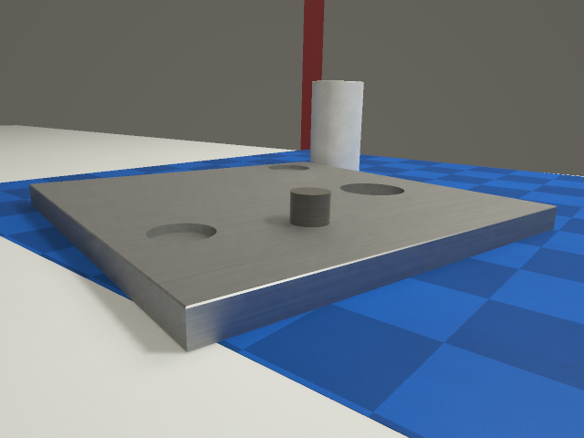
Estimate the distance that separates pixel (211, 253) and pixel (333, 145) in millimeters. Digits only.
253
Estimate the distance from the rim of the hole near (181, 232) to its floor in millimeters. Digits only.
4
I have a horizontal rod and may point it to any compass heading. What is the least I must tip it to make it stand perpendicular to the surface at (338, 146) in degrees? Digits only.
0
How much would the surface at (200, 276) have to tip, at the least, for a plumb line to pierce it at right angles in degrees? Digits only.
0
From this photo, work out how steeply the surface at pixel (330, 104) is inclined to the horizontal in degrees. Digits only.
90
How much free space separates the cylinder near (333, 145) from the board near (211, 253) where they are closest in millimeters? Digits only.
5
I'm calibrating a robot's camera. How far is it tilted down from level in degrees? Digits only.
14
